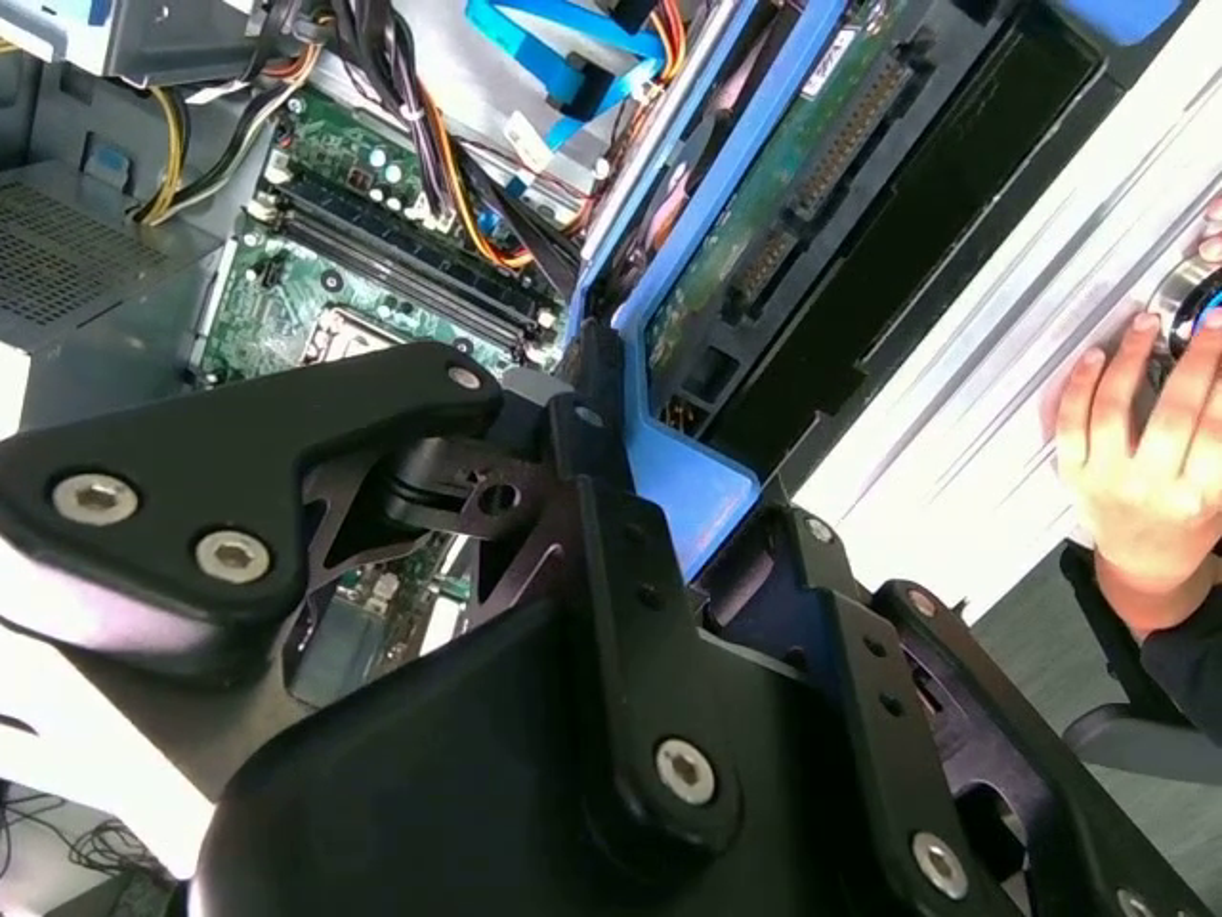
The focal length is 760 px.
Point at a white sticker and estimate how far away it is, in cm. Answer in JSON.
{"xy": [524, 138], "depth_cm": 31.7}
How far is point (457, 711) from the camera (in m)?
0.068
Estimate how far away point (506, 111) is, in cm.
36.2
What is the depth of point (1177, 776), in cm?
74.5
